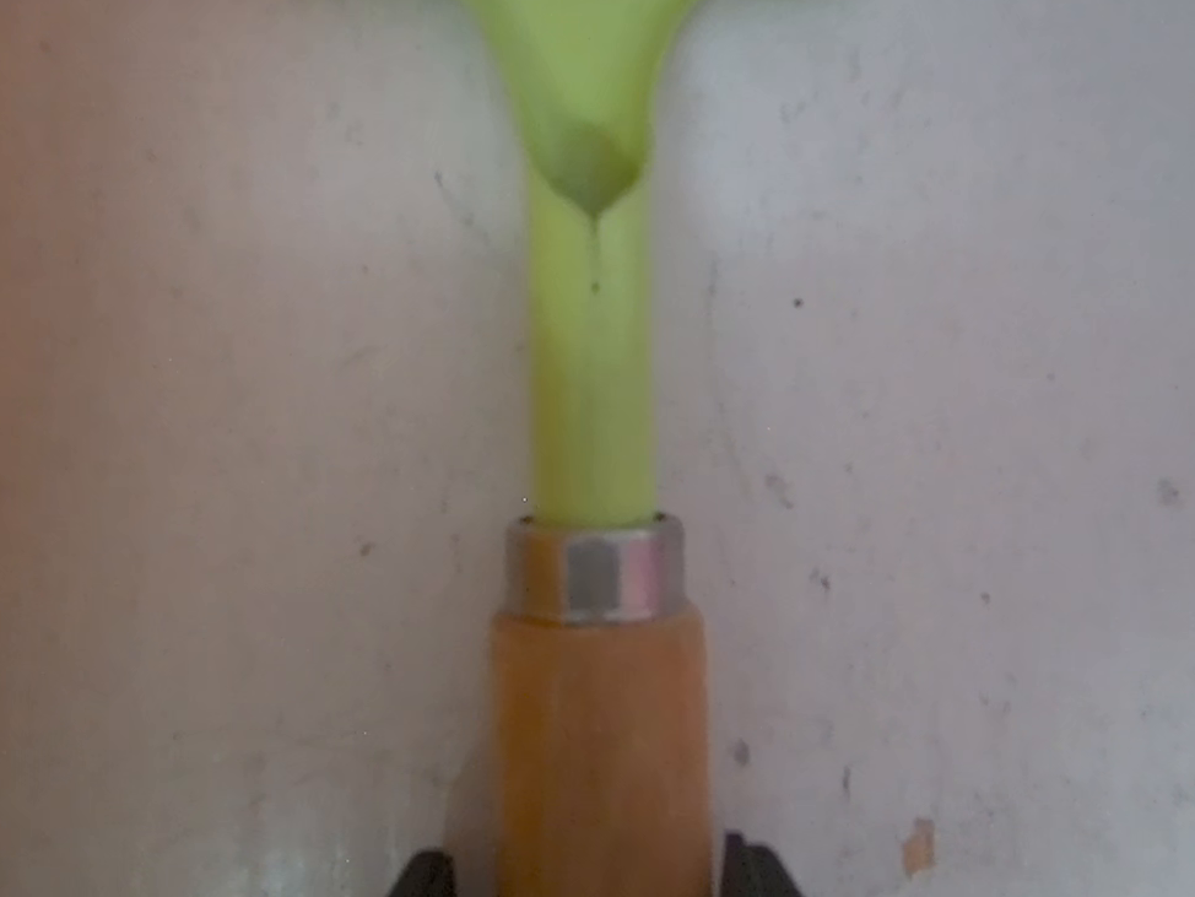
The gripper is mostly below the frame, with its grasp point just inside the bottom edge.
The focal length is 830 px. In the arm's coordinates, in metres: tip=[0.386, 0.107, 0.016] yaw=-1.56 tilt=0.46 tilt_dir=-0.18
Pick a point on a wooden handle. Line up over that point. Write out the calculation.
Wooden handle: pixel (596, 707)
Spot straight below the gripper: (605, 894)
Offset right in the picture ~ -0.003 m
Offset up in the picture ~ 0.026 m
Picture right, in the arm's axes = (cos(yaw), sin(yaw)) = (cos(-1.56), sin(-1.56)) = (0.011, -1.000)
Picture up, in the arm's axes = (-sin(yaw), cos(yaw)) = (1.000, 0.011)
Move = offset right * picture right + offset up * picture up = -0.003 * (0.011, -1.000) + 0.026 * (1.000, 0.011) = (0.026, 0.003) m
Target = tip + move = (0.386, 0.107) + (0.026, 0.003) = (0.412, 0.110) m
Length of the move = sqrt(0.026**2 + 0.003**2) = 0.026 m
Lined up before moving (within 0.02 m)? 0.026 >= 0.02, so no
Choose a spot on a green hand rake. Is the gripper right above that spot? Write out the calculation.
Green hand rake: pixel (589, 71)
Spot straight below the gripper: (605, 894)
Offset right in the picture ~ -0.004 m
Offset up in the picture ~ 0.084 m
Picture right, in the arm's axes = (cos(yaw), sin(yaw)) = (cos(-1.56), sin(-1.56)) = (0.011, -1.000)
Picture up, in the arm's axes = (-sin(yaw), cos(yaw)) = (1.000, 0.011)
Move = offset right * picture right + offset up * picture up = -0.004 * (0.011, -1.000) + 0.084 * (1.000, 0.011) = (0.084, 0.005) m
Target = tip + move = (0.386, 0.107) + (0.084, 0.005) = (0.470, 0.112) m
Length of the move = sqrt(0.084**2 + 0.005**2) = 0.084 m
Lined up (within 0.02 m)? 0.084 >= 0.02, so no
